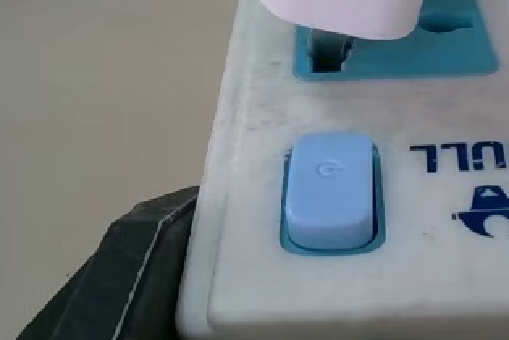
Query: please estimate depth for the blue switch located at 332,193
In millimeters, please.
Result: 77 millimeters
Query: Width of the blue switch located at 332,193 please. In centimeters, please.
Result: 1.0 centimeters
